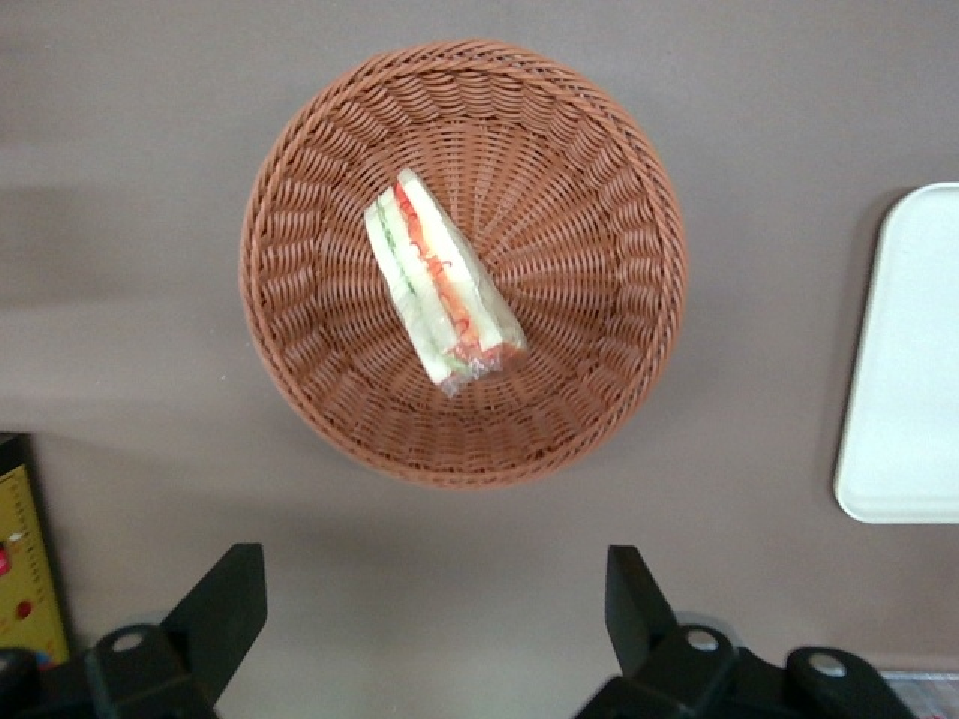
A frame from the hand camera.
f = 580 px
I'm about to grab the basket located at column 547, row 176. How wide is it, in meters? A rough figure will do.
0.29
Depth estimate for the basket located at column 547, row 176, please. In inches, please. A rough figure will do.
16
